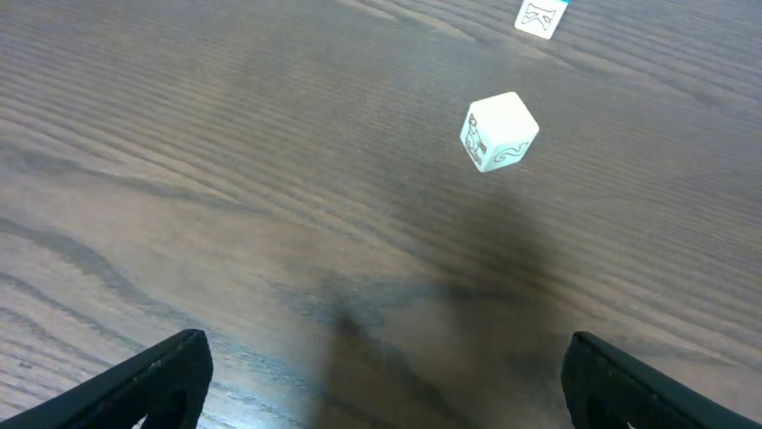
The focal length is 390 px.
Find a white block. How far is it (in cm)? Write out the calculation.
Position in the image: (501, 129)
Opposite edges: (465, 148), (530, 113)
Apparent size = sqrt((530 - 465)**2 + (148 - 113)**2) = 74 px
Real size ~ 4.0 cm
Distance from the camera = focal length * real size / apparent size = 390 * 4.0 / 74 = 21.1 cm
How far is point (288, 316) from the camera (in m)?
0.188
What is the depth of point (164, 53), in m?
0.259
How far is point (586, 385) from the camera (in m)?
0.084
